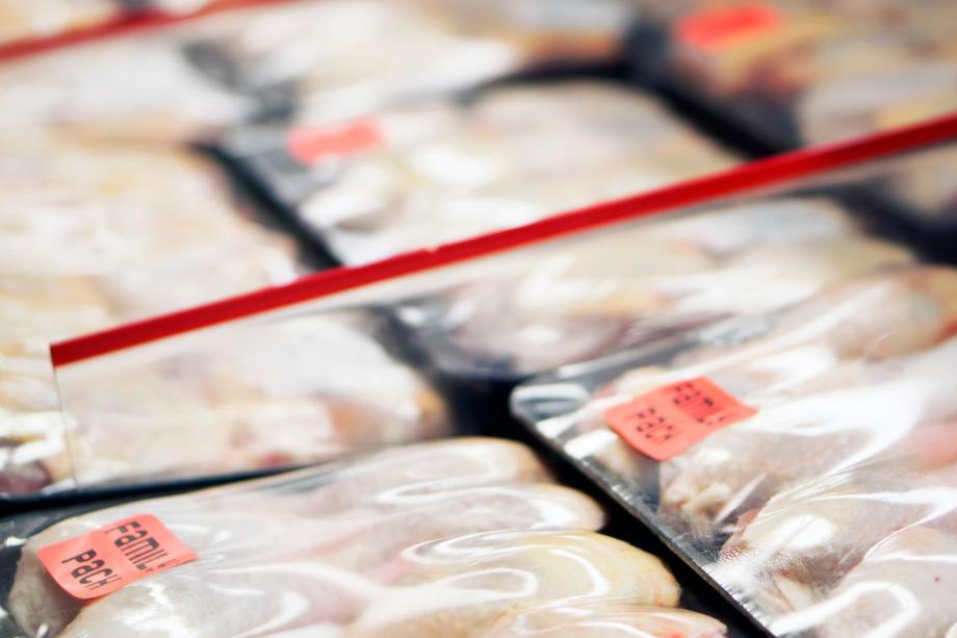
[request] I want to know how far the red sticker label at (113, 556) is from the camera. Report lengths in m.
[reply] Its depth is about 0.676m.
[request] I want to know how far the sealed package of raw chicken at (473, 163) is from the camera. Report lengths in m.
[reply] Its depth is about 0.990m.
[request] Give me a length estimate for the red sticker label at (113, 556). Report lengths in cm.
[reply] About 4.8cm, I think.
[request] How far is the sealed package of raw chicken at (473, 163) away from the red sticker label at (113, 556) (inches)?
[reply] 14.5in
